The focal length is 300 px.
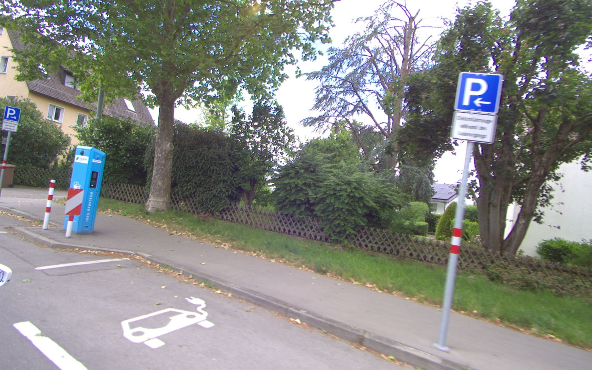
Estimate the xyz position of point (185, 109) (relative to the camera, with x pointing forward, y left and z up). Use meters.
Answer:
(14.90, 5.47, 3.95)

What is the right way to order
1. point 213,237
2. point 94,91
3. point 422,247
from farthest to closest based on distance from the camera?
point 94,91, point 422,247, point 213,237

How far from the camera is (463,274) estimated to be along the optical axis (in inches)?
294

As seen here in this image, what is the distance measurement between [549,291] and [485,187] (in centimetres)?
357

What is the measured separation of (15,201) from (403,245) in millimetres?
13359

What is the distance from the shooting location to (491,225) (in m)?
10.1

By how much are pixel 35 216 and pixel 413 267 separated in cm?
986

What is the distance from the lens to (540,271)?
333 inches

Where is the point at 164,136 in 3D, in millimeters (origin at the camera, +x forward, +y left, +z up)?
(9541, 4178, 1703)

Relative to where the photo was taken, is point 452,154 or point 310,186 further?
point 310,186

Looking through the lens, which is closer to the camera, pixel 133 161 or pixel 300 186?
pixel 300 186

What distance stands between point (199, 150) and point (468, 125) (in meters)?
9.70

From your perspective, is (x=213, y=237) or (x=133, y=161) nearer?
(x=213, y=237)

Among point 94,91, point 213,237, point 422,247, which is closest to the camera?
point 213,237

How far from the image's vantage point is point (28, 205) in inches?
389

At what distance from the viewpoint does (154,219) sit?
351 inches

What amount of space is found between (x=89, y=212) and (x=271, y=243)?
3959 millimetres

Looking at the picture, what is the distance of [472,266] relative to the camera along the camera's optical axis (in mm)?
8911

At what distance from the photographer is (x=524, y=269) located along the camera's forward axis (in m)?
8.13

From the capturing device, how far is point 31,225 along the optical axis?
7.37 m

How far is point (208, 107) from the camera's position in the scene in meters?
9.60

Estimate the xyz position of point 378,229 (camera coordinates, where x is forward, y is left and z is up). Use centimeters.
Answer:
(1048, -280, -119)

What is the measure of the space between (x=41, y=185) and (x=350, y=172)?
17.3 m
